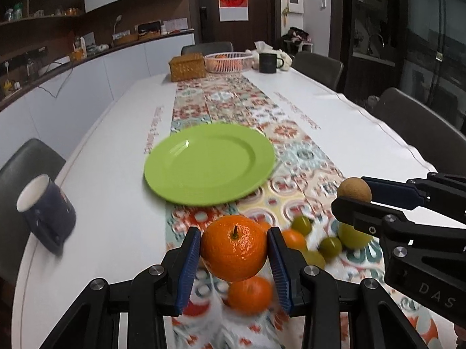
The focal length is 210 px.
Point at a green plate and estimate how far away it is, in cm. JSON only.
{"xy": [205, 165], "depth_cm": 34.3}
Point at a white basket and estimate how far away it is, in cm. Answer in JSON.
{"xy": [227, 61], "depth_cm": 84.3}
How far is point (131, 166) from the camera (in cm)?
36.3
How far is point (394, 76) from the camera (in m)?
1.722
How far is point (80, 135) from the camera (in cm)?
108.5
